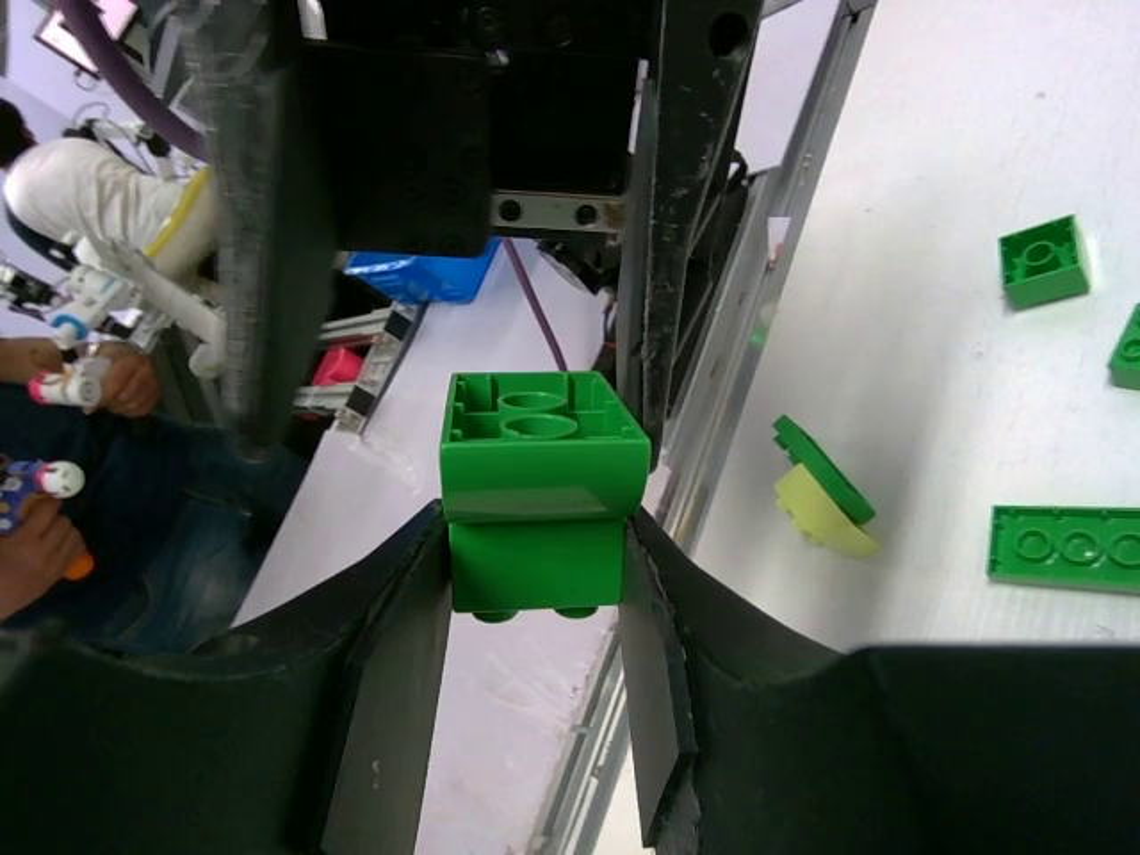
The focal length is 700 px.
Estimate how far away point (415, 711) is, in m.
0.105
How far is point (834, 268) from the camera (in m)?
0.444
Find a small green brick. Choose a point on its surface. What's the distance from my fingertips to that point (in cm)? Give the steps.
Where the fingertips would meet: pixel (541, 516), depth ≈ 14.9 cm
Small green brick: pixel (1042, 257), depth ≈ 33.8 cm
Forward = object depth - fingertip depth = 33.8 - 14.9 = 18.9 cm
Right of the fingertips ≈ 23.7 cm
Down from the fingertips ≈ -10.5 cm
Total distance = √(forward² + right² + down²) = √(18.9² + 23.7² + (-10.5)²) = 32.1 cm
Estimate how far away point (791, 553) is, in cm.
37.6
